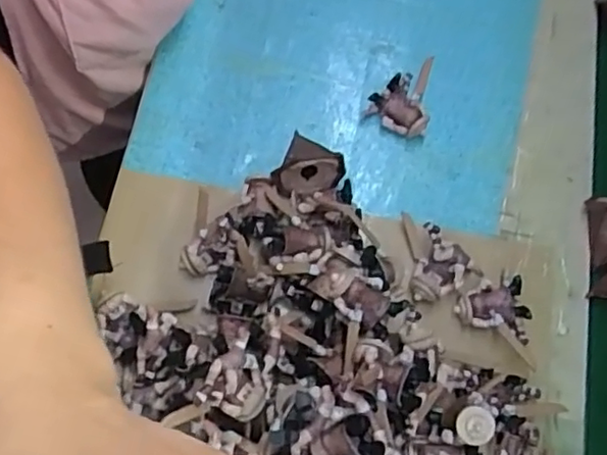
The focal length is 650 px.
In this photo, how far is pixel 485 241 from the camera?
59.4cm

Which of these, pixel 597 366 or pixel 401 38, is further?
pixel 401 38

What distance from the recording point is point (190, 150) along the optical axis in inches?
24.56

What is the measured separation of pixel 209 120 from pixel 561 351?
38.9 cm

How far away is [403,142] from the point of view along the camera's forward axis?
0.64m

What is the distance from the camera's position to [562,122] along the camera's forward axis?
0.67 metres

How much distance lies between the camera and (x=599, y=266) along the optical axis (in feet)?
1.97

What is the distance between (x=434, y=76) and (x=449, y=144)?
0.07 m

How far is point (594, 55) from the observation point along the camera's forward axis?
2.280 feet

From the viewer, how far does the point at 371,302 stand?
0.50 meters

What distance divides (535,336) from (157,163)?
38.2 centimetres

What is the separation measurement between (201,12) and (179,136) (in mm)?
152

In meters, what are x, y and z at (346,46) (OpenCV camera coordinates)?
(0.045, -0.189, 0.673)

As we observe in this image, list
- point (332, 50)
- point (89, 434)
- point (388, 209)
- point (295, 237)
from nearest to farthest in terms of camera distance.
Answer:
1. point (89, 434)
2. point (295, 237)
3. point (388, 209)
4. point (332, 50)

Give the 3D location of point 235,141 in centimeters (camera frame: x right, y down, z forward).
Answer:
(-6.6, -8.4, 62.6)

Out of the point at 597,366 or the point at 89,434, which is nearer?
the point at 89,434

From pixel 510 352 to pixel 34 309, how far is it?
0.43m

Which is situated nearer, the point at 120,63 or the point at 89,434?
the point at 89,434

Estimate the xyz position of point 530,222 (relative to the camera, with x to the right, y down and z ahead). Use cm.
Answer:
(21.4, -0.4, 61.2)

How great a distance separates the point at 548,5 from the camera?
701mm

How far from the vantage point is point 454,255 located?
56.5cm

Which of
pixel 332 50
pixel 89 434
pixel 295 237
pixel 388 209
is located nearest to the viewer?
pixel 89 434

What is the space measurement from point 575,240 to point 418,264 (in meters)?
0.16
